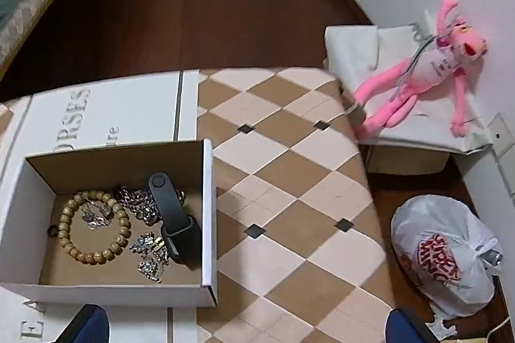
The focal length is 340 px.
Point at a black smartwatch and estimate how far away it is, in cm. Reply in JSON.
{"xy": [173, 218], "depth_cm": 25.3}
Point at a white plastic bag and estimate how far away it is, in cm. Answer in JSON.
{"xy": [446, 256], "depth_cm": 55.3}
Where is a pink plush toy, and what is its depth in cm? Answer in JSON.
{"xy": [430, 76], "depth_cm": 66.5}
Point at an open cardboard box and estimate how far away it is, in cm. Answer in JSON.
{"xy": [107, 293], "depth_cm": 22.4}
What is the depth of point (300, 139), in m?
0.350
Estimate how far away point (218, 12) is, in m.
1.241
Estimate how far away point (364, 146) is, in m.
0.718
